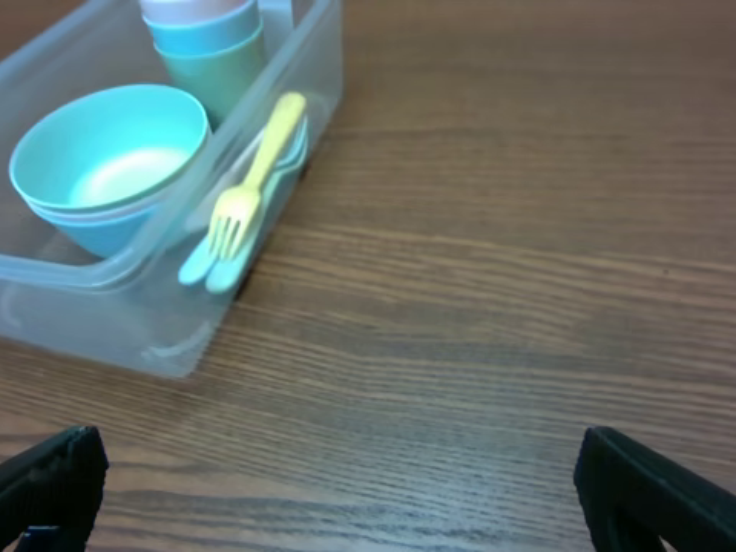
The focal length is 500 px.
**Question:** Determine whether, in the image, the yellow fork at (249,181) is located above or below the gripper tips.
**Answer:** above

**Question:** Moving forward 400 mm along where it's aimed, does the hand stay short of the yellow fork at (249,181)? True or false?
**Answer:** false

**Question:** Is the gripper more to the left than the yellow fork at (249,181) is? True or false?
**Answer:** false

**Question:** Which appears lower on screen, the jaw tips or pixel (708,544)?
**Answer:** pixel (708,544)

